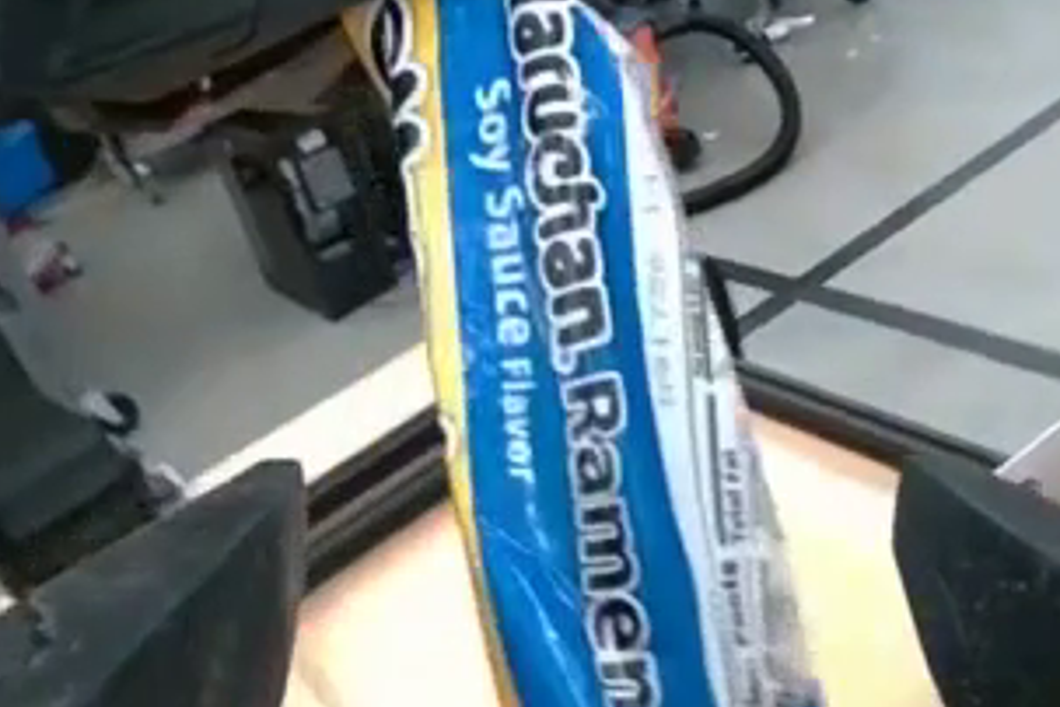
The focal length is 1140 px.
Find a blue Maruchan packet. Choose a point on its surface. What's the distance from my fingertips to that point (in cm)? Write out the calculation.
Where the fingertips would meet: at (596, 499), depth ≈ 10.9 cm
Blue Maruchan packet: at (578, 425), depth ≈ 13.8 cm
Ahead = object depth - fingertip depth = 13.8 - 10.9 = 2.9 cm
Right of the fingertips ≈ 0.1 cm
Down from the fingertips ≈ -0.4 cm
Distance = sqrt(ahead^2 + right^2 + down^2) = sqrt(2.9^2 + 0.1^2 + (-0.4)^2) = 2.9 cm
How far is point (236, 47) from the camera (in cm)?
16.4
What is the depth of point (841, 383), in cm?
206.9
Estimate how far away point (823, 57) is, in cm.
356.5
